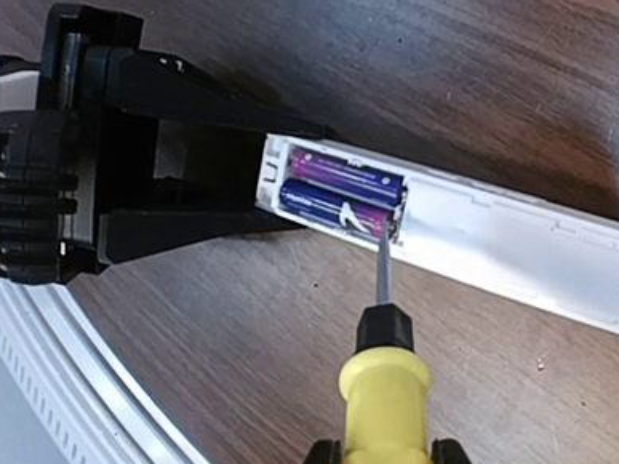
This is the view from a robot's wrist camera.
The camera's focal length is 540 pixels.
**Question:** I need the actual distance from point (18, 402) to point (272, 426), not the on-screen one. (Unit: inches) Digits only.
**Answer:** 10.8

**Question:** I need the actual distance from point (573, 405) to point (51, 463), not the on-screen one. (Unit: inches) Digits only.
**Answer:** 15.0

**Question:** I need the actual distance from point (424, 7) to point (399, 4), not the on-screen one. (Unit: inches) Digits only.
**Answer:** 0.4

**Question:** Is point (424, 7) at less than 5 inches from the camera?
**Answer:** No.

